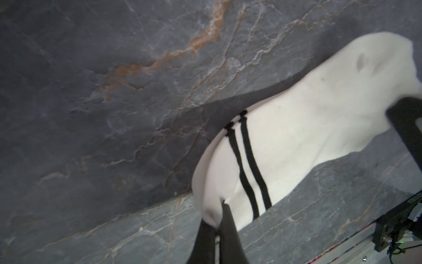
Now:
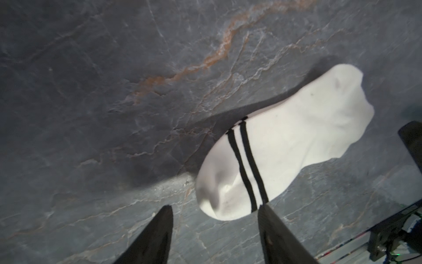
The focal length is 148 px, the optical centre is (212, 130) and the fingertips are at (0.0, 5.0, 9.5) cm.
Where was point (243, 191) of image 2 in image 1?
[244, 200]
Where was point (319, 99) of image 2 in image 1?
[332, 85]
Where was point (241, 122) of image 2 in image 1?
[241, 119]
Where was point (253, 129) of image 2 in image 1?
[254, 125]
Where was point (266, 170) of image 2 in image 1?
[269, 172]
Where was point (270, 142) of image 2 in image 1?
[273, 139]
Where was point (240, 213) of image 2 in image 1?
[241, 225]
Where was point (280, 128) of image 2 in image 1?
[285, 122]
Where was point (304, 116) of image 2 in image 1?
[314, 106]
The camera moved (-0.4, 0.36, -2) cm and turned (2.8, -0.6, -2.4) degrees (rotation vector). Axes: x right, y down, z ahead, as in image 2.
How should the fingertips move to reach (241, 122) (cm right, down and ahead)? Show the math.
Same point in image 1: (241, 119)
Lens distortion: small
Without the rotation = (241, 119) rotated by (-2.8, 0.6, 2.4) degrees = (243, 127)
Shift in y = 127 − 122 = 5 px, too small to triangulate
Estimated depth ≈ 12.3 cm
Right of the camera = (x − centre x) × depth ÷ focal length = (241 − 212) × 12.3 ÷ 148 = 2.4 cm
Down from the camera = (y − centre y) × depth ÷ focal length = (122 − 130) × 12.3 ÷ 148 = -0.7 cm
Offset = (right, down, depth) − fingertips = (2.4, -0.7, 12.3) − (0.0, 5.0, 9.5) = (2.4, -5.7, 2.8) cm
Between the fingers? no
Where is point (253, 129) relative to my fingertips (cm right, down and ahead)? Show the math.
Same point in image 1: (254, 125)
Lens distortion: small
Without the rotation = (254, 125) rotated by (-2.8, 0.6, 2.4) degrees = (256, 134)
Shift in y = 134 − 129 = 5 px, too small to triangulate
Estimated depth ≈ 12.5 cm
Right of the camera = (x − centre x) × depth ÷ focal length = (253 − 212) × 12.5 ÷ 148 = 3.5 cm
Down from the camera = (y − centre y) × depth ÷ focal length = (129 − 130) × 12.5 ÷ 148 = -0.1 cm
Offset = (right, down, depth) − fingertips = (3.5, -0.1, 12.5) − (0.0, 5.0, 9.5) = (3.5, -5.1, 3.0) cm
Between the fingers? no
